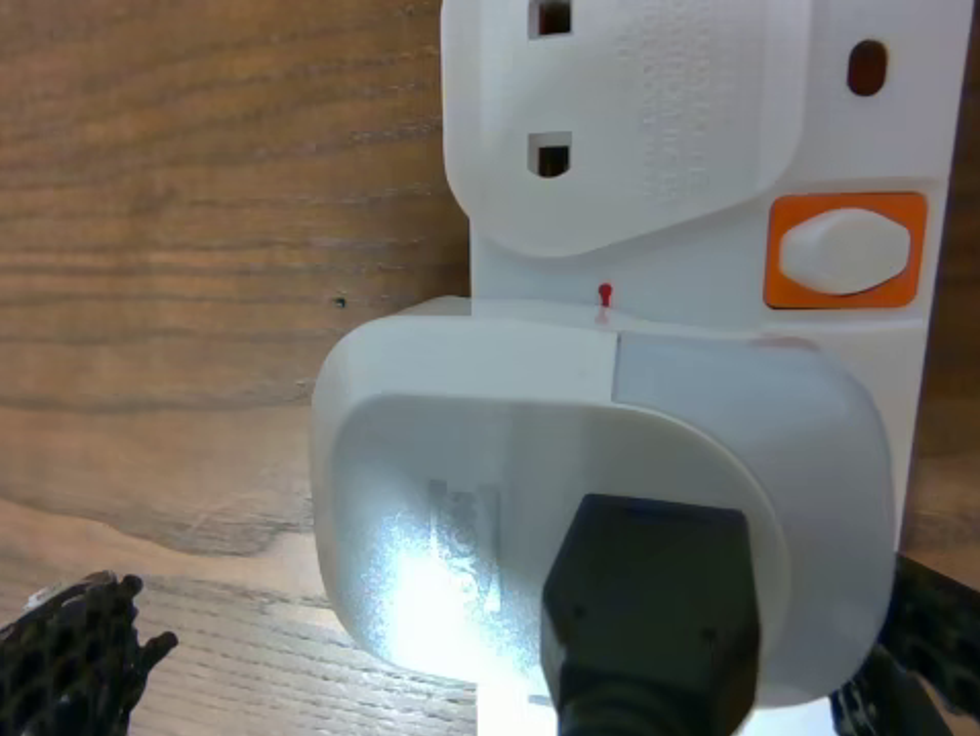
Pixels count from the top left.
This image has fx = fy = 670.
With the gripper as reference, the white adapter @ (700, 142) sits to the right.
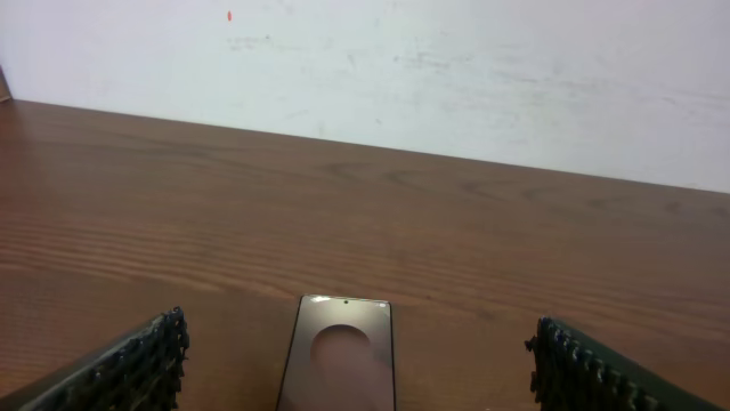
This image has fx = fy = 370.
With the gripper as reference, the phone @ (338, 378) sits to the left.
